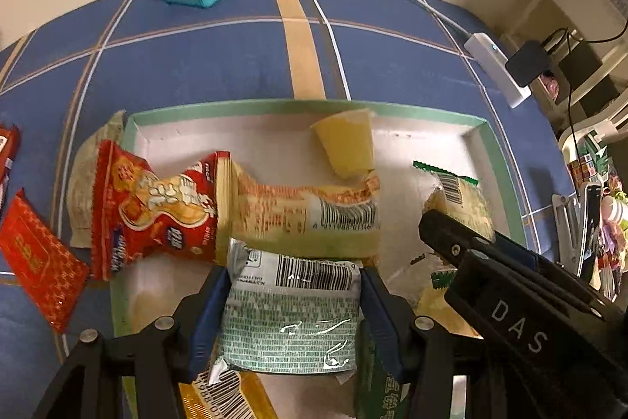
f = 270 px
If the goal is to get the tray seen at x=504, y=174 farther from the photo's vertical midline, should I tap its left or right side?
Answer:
left
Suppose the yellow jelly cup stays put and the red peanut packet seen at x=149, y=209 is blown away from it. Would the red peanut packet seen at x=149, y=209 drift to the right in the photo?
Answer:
no
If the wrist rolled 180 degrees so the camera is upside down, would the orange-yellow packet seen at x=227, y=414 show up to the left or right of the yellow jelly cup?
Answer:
right
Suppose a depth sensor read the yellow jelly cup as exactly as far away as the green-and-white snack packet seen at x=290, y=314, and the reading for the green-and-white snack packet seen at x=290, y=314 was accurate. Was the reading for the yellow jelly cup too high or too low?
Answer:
too low
